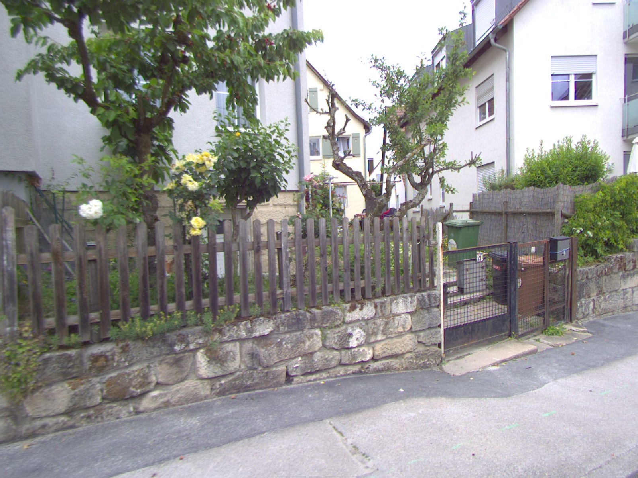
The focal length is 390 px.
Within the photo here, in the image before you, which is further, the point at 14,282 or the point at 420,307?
the point at 420,307

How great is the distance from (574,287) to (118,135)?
6887mm

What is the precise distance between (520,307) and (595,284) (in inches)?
62.3

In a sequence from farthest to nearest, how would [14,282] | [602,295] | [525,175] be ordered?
1. [525,175]
2. [602,295]
3. [14,282]

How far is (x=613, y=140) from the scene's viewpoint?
38.8 feet

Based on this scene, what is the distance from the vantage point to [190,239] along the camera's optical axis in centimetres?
311

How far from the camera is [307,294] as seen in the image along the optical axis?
3709mm

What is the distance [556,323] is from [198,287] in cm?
531

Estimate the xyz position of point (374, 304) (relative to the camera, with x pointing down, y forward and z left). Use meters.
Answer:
(0.64, 4.00, -0.56)

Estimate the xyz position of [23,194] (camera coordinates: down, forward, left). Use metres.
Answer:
(-0.50, 4.55, 3.43)

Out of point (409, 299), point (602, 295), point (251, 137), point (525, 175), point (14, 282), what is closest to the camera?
point (14, 282)

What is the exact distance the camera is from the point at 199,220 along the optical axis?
122 inches

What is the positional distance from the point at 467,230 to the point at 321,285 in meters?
5.87

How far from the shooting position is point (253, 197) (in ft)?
16.6

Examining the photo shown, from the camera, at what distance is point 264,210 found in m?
6.80

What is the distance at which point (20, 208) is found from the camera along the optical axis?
4040 mm

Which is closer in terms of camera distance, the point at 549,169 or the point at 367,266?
the point at 367,266

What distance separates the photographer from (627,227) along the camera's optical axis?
24.6 ft

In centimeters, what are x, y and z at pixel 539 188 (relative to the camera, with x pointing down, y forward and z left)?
(-90, 725, -406)

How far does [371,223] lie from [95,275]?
2529 millimetres

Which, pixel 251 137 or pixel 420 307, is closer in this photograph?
pixel 420 307

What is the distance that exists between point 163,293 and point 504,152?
11426mm

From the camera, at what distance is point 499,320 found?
516 centimetres
